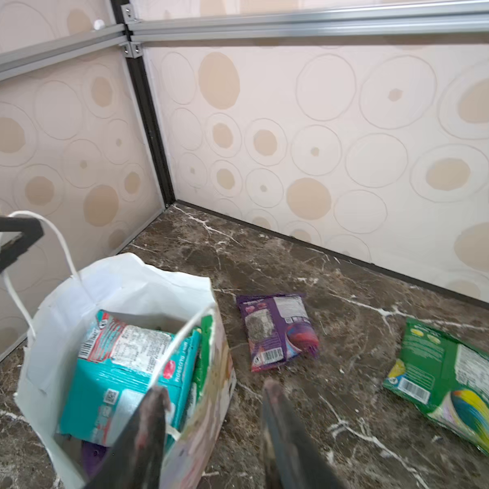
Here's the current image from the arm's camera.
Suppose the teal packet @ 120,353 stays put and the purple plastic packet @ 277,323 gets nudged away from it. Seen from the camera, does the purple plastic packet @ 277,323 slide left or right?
right

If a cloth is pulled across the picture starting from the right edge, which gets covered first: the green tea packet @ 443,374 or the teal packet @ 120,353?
the green tea packet

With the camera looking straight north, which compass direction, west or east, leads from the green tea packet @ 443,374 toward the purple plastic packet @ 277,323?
west

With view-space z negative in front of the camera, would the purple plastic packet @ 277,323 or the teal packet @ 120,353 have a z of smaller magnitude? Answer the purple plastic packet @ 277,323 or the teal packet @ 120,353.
the teal packet

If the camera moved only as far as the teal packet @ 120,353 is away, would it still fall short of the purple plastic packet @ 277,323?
yes

